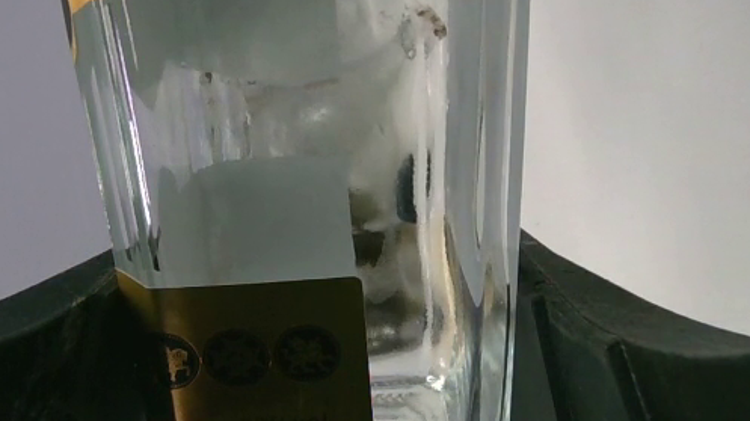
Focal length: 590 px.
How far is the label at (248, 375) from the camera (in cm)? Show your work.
Real span ≈ 3.4 cm
Edges: (144, 382), (367, 368)
Span in pixels = sqrt((367 - 144)^2 + (382 - 368)^2) = 223 px
Depth = focal length * real span / span in pixels = 590 * 3.4 / 223 = 9.0 cm
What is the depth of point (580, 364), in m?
0.077
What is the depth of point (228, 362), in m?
0.084
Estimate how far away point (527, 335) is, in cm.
10.0
